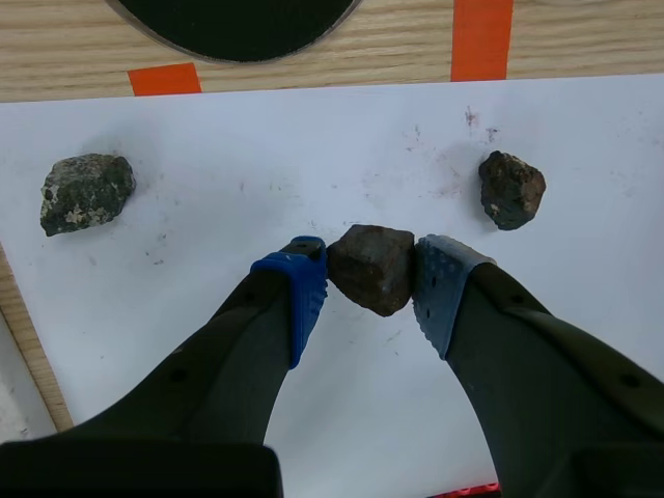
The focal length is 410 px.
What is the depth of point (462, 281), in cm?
11.3
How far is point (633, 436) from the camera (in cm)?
6.3
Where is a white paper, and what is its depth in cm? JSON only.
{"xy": [260, 136], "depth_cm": 13.4}
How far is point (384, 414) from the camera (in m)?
0.190
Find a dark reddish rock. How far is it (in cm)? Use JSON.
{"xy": [510, 189], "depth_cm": 13.4}
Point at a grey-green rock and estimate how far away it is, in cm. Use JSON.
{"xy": [86, 193], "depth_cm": 11.4}
